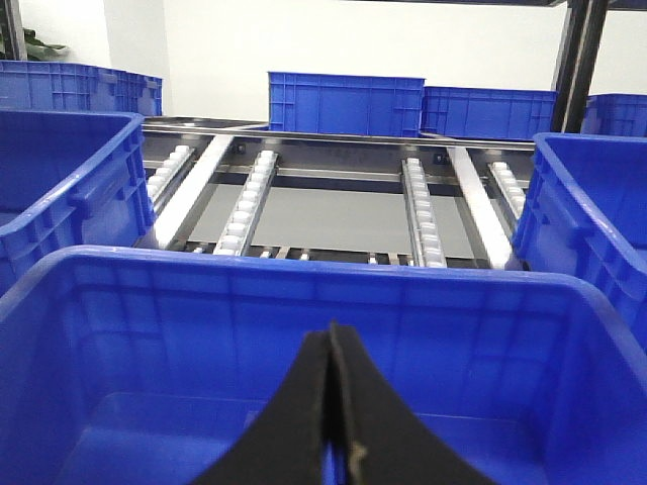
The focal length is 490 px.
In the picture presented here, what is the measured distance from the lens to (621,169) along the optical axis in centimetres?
65.7

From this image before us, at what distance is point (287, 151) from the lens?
3.315ft

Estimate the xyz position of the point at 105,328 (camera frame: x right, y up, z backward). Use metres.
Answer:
(-0.191, -0.083, -0.429)

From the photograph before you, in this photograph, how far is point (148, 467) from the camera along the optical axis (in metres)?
0.411

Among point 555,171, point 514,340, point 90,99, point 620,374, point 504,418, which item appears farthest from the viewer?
point 90,99

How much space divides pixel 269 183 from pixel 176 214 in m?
0.213

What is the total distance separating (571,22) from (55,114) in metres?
1.534

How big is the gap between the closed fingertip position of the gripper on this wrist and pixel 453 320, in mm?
303

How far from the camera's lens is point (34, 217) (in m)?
0.446

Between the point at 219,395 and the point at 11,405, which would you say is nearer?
the point at 11,405

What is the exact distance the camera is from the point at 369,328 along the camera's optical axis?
1.345 feet

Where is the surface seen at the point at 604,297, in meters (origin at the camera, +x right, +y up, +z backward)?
(0.200, -0.047, -0.362)

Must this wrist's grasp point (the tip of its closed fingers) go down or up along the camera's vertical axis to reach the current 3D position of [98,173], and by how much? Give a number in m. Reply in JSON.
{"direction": "up", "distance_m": 0.098}

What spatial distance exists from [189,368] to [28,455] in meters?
0.132

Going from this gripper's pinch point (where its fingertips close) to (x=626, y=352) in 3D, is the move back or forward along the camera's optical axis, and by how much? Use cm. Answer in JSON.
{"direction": "forward", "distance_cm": 20.1}

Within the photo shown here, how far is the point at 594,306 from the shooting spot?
35.5cm

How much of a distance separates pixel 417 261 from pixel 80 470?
44.2 cm

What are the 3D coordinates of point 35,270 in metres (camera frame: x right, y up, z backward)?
(-0.218, -0.028, -0.375)

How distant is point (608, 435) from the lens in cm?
32.8

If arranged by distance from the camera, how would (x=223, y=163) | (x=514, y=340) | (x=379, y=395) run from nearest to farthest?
(x=379, y=395) < (x=514, y=340) < (x=223, y=163)

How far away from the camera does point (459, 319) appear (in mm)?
399

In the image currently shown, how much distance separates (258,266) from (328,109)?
100.5 cm

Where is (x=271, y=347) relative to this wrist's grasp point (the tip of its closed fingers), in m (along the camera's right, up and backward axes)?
(-0.049, -0.067, -0.310)

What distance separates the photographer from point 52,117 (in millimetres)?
669

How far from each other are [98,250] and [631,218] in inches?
26.28

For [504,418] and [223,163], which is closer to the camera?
[504,418]

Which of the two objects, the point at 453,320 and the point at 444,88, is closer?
the point at 453,320
